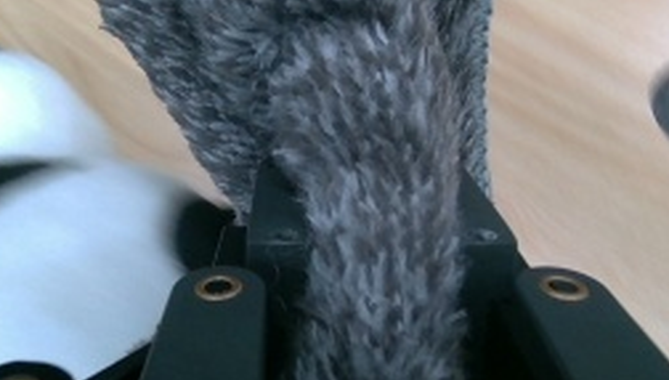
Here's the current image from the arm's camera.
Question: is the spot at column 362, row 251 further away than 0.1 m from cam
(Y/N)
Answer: N

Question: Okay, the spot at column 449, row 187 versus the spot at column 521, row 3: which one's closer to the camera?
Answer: spot at column 449, row 187

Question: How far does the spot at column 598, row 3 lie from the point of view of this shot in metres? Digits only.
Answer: 0.288

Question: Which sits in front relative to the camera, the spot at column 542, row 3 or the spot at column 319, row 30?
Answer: spot at column 319, row 30

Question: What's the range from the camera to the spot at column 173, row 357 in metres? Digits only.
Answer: 0.061

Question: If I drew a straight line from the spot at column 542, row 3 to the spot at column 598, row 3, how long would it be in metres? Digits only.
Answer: 0.027

